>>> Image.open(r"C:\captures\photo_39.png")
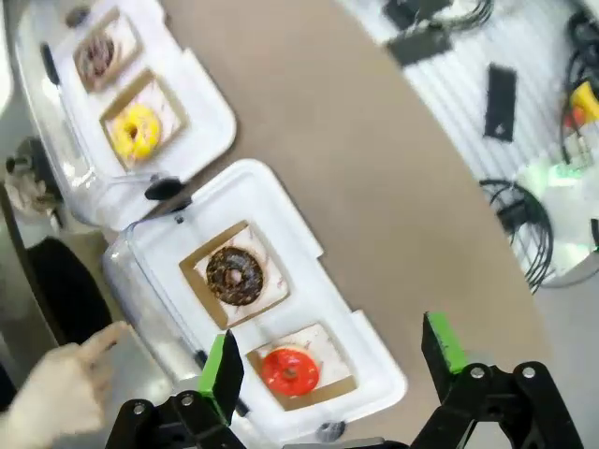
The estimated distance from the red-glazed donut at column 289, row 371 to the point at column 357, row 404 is 139 millimeters.
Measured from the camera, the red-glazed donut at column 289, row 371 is 483 millimeters away.
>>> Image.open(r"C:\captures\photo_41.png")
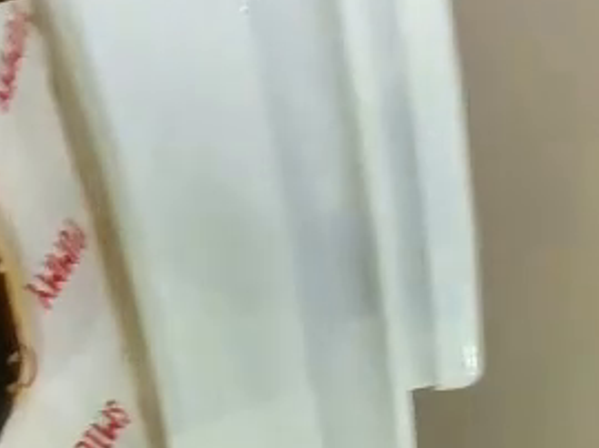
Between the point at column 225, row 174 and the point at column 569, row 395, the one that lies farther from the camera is the point at column 569, row 395.
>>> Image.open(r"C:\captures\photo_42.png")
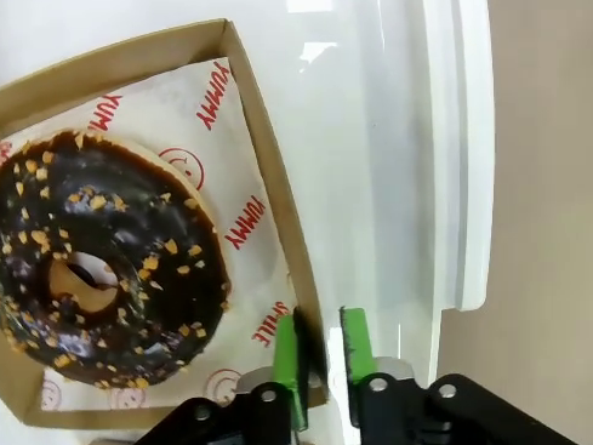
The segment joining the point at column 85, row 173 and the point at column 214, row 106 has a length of 45 millimeters.
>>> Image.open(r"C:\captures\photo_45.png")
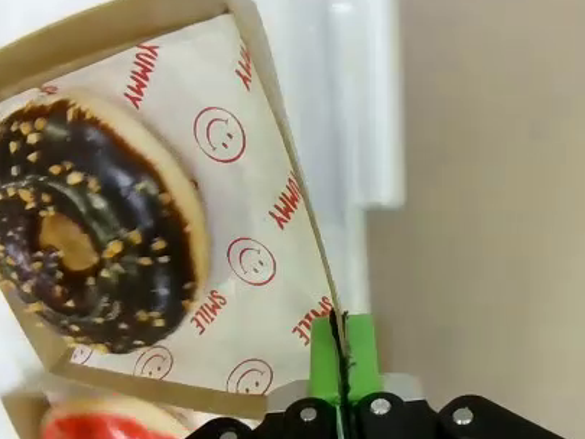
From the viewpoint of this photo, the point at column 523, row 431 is 91 millimeters away.
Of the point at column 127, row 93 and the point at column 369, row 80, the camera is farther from the point at column 369, row 80.
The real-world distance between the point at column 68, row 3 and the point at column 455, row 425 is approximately 186 millimeters.
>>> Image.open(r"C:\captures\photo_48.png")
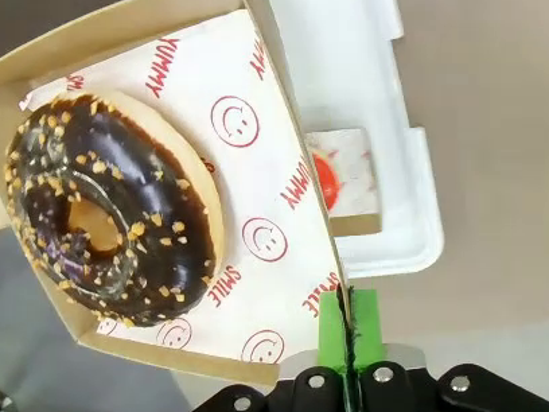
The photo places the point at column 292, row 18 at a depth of 479 millimeters.
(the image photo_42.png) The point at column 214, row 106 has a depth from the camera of 133 millimeters.
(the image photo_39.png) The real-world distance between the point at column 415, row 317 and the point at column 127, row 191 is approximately 481 millimeters.
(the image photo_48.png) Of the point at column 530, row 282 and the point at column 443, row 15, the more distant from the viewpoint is the point at column 530, row 282.
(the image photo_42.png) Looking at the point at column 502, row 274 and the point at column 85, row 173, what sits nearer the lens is the point at column 85, row 173.
